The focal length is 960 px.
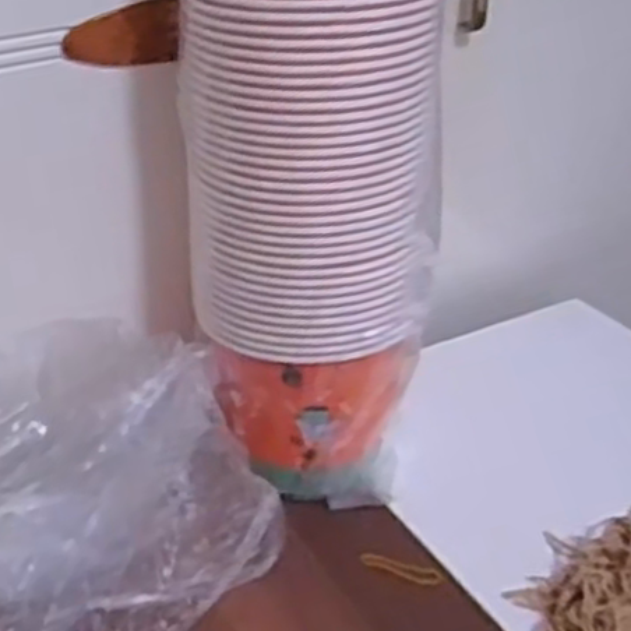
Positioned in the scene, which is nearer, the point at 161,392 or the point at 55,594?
the point at 55,594

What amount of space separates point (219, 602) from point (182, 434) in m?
0.12

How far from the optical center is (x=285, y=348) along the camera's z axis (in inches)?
26.76

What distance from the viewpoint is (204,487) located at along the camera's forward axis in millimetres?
673

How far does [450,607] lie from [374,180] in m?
0.29

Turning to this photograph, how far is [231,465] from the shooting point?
2.243ft

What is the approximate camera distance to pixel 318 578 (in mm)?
701

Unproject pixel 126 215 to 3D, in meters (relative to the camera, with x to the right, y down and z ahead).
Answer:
(-0.150, -0.079, 0.748)

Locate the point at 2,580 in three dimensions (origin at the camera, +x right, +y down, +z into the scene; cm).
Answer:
(-19.3, 16.2, 59.5)

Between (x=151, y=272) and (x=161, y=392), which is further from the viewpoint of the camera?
(x=151, y=272)

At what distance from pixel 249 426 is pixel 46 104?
290 mm

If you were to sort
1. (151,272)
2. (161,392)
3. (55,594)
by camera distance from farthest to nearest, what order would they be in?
(151,272) > (161,392) > (55,594)

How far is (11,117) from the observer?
68.5cm

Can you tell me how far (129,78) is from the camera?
68.9 cm

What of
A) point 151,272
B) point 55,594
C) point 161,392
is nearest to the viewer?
point 55,594

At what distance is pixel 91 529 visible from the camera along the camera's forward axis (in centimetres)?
63.6

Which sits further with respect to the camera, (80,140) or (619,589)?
(80,140)

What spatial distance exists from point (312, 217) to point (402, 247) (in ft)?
0.24

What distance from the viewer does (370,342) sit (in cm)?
69.5

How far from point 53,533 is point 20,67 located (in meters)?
0.33

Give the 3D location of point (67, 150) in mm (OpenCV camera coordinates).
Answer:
(-189, -126, 711)

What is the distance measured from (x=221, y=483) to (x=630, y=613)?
0.26 meters

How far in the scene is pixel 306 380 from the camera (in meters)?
0.70
